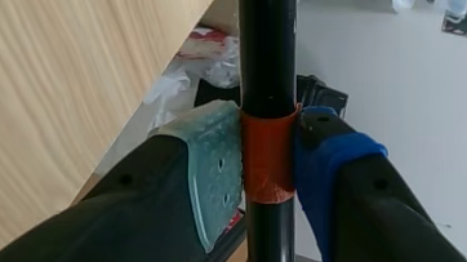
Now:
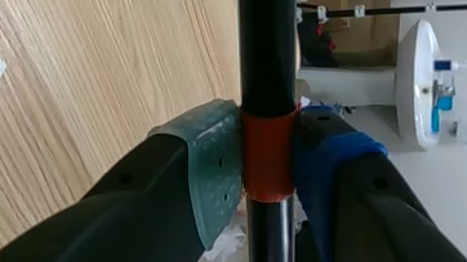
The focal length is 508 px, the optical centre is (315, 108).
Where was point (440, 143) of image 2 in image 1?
[414, 8]
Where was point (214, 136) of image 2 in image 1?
on the gripper
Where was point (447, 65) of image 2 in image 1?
out of view
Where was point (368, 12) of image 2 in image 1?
out of view
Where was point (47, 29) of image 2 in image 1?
out of view
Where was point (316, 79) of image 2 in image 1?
out of view
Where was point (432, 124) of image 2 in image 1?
out of view
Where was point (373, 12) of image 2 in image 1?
out of view
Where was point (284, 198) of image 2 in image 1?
on the gripper
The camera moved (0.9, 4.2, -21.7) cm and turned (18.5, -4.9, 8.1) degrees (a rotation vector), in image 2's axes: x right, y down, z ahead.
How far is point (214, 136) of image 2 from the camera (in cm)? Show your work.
Match in image 1: it moves with the camera, so can't triangulate
Depth ≈ 11.4 cm
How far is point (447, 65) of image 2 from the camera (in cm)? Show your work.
Match in image 1: out of view, so can't triangulate
Depth ≈ 237.5 cm
